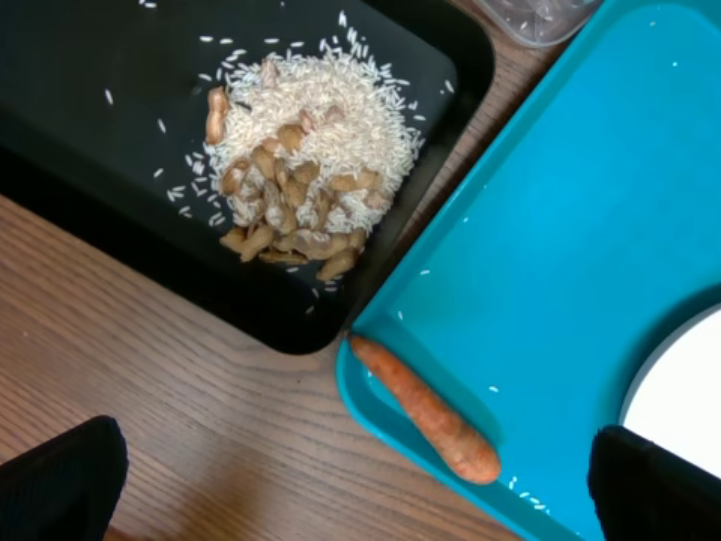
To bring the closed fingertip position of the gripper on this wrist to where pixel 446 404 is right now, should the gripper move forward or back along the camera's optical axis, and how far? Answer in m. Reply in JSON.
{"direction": "forward", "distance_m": 0.188}

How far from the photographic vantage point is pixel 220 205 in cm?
27.7

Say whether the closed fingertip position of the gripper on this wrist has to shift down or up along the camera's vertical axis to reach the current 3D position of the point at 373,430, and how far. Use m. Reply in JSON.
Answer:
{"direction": "down", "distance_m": 0.061}

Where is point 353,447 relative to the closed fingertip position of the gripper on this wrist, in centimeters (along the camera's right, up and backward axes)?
(-0.3, -7.9, -21.7)

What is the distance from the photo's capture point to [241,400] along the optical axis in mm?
307

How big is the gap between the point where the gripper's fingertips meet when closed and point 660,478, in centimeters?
5.2

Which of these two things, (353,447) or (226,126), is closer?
(226,126)

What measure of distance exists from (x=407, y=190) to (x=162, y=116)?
140 millimetres

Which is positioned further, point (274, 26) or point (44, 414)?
point (44, 414)

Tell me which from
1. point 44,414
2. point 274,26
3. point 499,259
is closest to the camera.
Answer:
point 274,26

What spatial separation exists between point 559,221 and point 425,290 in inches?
3.32

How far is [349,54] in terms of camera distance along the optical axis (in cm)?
25.8

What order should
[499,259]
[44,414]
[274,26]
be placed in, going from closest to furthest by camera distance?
[274,26] → [499,259] → [44,414]

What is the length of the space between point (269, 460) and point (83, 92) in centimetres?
24.5

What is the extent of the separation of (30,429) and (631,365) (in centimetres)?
38.2

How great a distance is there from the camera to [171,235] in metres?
0.281

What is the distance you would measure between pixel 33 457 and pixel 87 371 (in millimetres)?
265

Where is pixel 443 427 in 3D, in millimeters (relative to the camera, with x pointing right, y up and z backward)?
(47, -89, -276)

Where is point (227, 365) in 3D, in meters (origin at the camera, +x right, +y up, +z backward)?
(-0.082, -0.059, -0.302)

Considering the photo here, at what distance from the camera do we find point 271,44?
257mm

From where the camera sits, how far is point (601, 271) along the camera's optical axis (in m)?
0.279

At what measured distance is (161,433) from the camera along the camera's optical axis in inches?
12.34

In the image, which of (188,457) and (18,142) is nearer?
(18,142)

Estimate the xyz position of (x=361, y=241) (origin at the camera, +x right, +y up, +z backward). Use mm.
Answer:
(0, 16, -276)

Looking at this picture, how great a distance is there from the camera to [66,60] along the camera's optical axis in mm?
262

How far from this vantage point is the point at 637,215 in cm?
27.2

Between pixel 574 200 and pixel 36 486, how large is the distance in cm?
27.0
